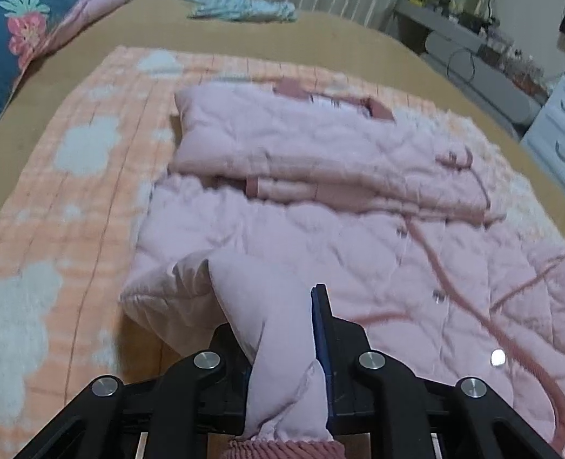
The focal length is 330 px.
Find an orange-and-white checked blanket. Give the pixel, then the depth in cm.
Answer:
(18, 251), 24.6 cm

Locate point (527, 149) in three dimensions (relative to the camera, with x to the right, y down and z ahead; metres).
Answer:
(1.311, -0.414, 1.389)

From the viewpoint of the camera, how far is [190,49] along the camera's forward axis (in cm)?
67.8

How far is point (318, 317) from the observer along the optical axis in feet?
0.330

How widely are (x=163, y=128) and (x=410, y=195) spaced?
349 millimetres

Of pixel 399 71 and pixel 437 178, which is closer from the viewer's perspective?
pixel 437 178

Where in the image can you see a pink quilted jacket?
(342, 208)

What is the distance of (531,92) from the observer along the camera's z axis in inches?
54.16

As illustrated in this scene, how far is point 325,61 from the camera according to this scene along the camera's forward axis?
0.833m

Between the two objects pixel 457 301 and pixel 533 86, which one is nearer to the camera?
pixel 457 301

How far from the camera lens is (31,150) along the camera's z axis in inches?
13.75

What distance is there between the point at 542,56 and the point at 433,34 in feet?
2.827

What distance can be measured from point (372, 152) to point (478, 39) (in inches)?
91.44

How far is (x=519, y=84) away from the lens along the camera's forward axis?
1417mm

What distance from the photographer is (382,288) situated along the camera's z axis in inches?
11.53

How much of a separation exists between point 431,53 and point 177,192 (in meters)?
2.442

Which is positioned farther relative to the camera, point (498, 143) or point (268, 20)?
point (268, 20)

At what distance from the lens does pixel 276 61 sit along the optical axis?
0.740 meters

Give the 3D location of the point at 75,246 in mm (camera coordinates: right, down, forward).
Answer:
(-195, 18, 270)
